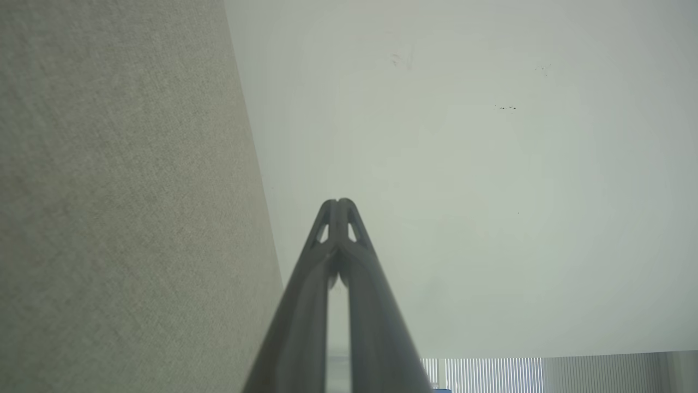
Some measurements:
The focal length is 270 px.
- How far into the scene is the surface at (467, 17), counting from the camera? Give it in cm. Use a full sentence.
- The estimated depth of the surface at (467, 17) from the camera is 48.2 centimeters.
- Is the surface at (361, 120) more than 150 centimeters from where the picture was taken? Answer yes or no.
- no
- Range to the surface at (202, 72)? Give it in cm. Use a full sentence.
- The surface at (202, 72) sits 25.2 centimeters from the camera.
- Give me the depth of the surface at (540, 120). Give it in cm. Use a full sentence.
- The surface at (540, 120) is at a depth of 58.6 centimeters.
